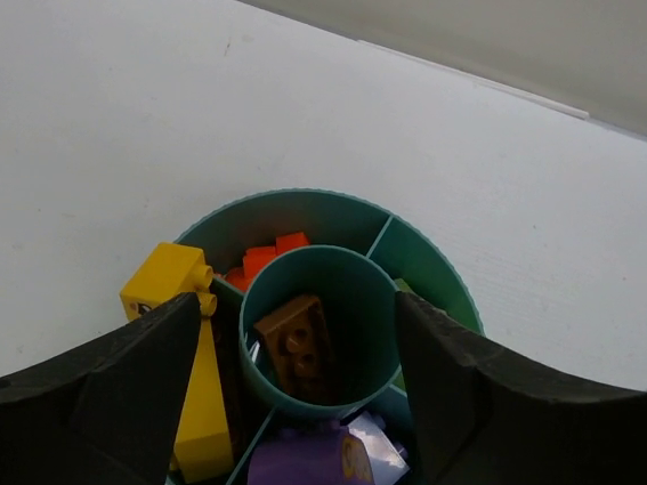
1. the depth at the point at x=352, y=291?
Approx. 18.7 cm.
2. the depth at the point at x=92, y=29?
Approx. 37.5 cm.
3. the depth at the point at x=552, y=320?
Approx. 31.2 cm.
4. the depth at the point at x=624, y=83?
Approx. 42.4 cm.
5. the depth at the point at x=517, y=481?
Approx. 6.5 cm.
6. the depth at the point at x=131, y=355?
Approx. 9.4 cm.
